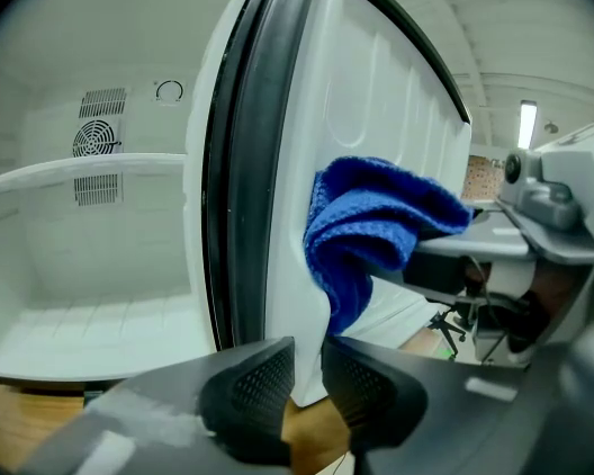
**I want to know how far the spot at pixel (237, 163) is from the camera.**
About 8.5 cm.

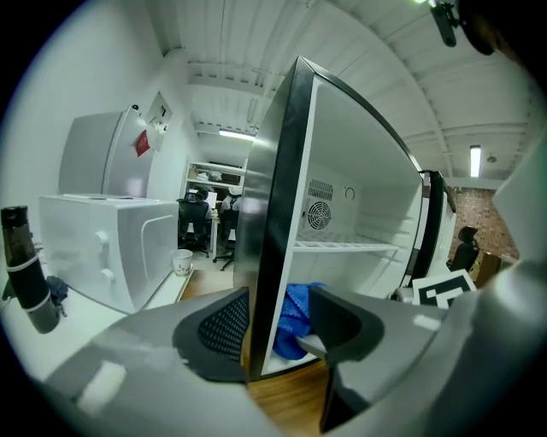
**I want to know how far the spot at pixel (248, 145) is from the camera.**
About 328.5 cm.

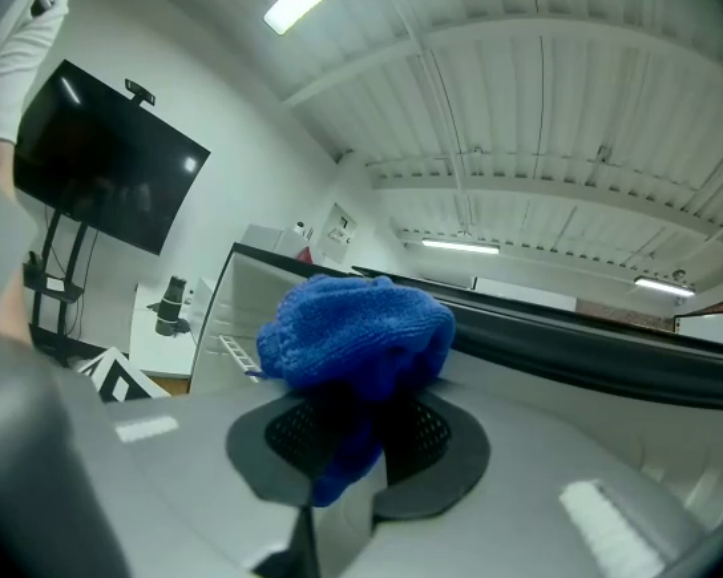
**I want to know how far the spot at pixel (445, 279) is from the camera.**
About 375.0 cm.

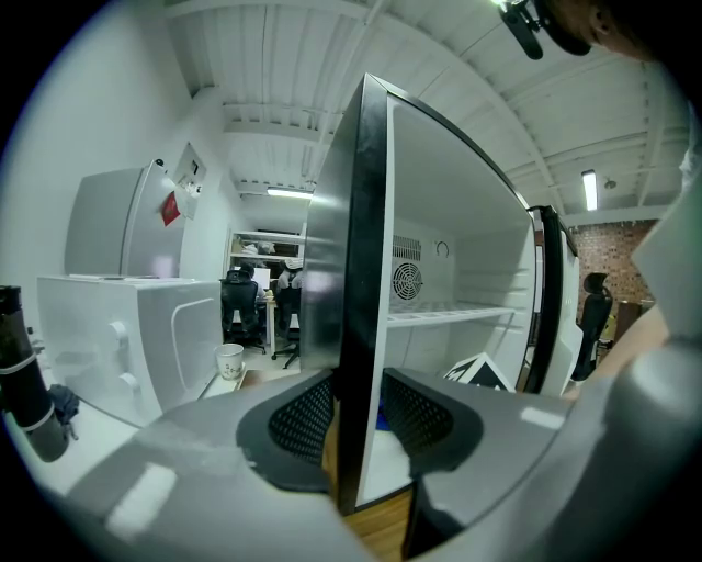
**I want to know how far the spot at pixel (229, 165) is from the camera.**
About 208.6 cm.

